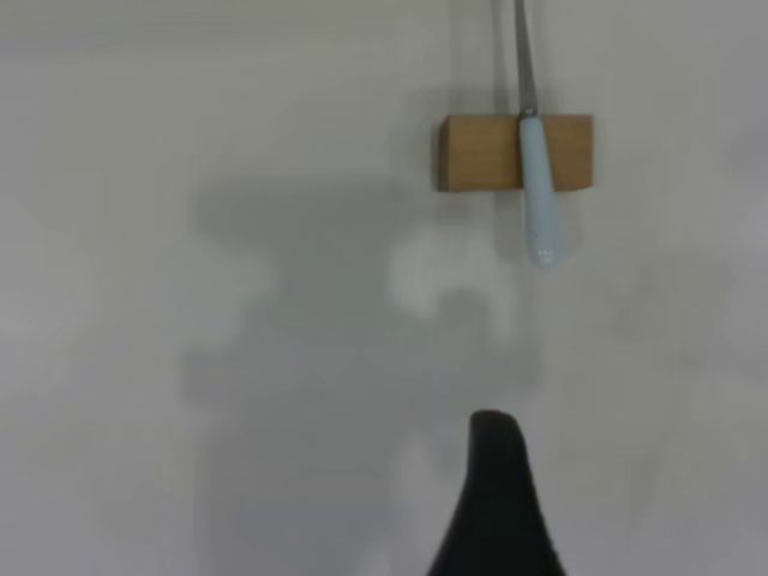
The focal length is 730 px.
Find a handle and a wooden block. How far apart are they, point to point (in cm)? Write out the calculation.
Handle: pixel (543, 219), depth ≈ 29.7 cm
Wooden block: pixel (478, 144), depth ≈ 31.3 cm
Offset in the image plane ≈ 4.1 cm
Depth offset = 31.3 - 29.7 = 1.6 cm
Straight-line distance = √(offset in the image plane² + depth offset²) = √(4.1² + 1.6²) = 4.4 cm
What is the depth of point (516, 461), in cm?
10.6
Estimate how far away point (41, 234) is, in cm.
33.9
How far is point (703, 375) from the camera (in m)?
0.36
